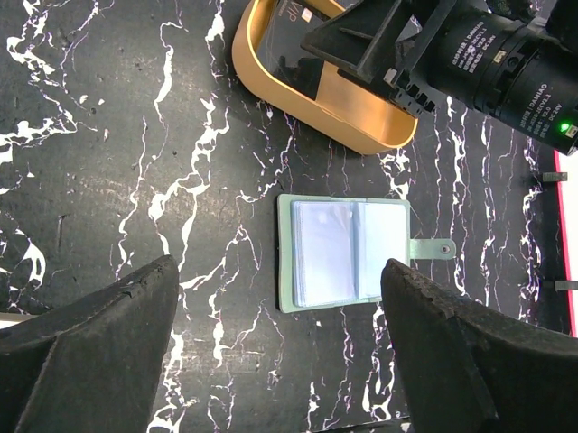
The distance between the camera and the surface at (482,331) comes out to 78 mm.
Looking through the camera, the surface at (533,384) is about 59 mm away.
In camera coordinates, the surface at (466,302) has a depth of 99 mm.
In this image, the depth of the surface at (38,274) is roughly 254 mm.
